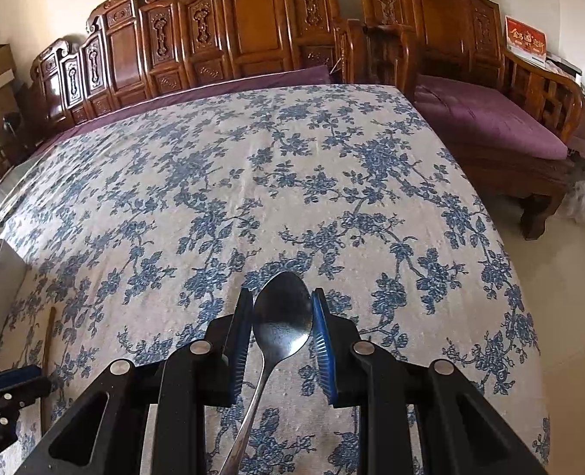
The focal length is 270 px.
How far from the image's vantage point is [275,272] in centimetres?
19.2

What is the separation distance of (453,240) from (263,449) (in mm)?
203

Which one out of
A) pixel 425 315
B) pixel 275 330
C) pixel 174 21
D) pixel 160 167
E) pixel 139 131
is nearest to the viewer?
pixel 275 330

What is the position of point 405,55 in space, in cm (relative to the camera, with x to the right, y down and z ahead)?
(26.1, -40.8, 45.9)

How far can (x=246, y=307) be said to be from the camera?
0.352ft

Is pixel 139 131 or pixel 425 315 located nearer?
pixel 425 315

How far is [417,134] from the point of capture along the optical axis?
31.2 centimetres

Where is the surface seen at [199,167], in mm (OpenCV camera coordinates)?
(-113, -86, 302)

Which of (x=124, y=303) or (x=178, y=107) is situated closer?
(x=124, y=303)

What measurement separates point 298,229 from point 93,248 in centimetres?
21.9

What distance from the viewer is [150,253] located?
0.709ft

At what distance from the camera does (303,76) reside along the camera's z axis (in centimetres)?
85.4

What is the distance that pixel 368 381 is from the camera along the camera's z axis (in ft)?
0.218

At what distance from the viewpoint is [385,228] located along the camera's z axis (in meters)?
0.210

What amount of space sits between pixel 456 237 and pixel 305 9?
111.1 cm

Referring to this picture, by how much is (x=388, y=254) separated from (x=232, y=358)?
149 millimetres

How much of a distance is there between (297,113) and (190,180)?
19.9cm

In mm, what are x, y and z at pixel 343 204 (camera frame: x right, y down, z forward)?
(45, -29, 232)

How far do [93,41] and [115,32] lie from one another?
0.185m

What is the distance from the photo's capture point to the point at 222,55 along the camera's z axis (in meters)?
0.936

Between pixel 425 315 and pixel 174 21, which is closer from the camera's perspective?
pixel 425 315

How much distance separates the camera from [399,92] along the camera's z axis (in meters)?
0.429

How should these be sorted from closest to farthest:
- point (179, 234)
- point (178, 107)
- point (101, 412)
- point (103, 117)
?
point (101, 412), point (179, 234), point (178, 107), point (103, 117)
